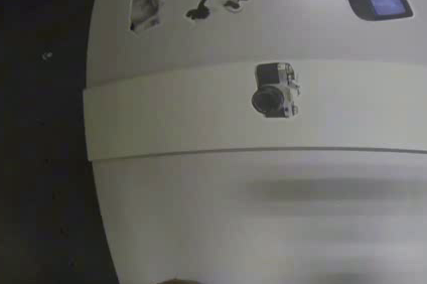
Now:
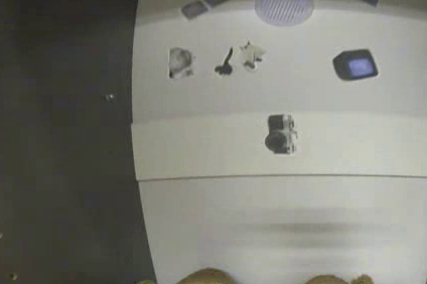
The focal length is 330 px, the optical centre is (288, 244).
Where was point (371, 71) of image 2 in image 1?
[402, 10]
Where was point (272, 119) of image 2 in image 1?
[262, 69]
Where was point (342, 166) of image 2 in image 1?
[366, 136]
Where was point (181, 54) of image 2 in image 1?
[147, 3]
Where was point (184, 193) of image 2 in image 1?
[148, 176]
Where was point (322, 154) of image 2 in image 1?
[336, 119]
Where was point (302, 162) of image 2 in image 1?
[307, 130]
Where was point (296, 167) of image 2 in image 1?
[299, 137]
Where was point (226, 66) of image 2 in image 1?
[201, 10]
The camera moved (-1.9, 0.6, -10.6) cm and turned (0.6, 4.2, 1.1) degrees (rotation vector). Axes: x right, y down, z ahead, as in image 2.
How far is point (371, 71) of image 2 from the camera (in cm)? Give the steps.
Same point in image 1: (402, 10)
Lens distortion: too large to triangulate
Depth by eye: about 28.4 cm
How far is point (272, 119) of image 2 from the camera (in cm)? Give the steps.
Same point in image 1: (262, 69)
Lens distortion: too large to triangulate
Depth by eye: about 30.6 cm
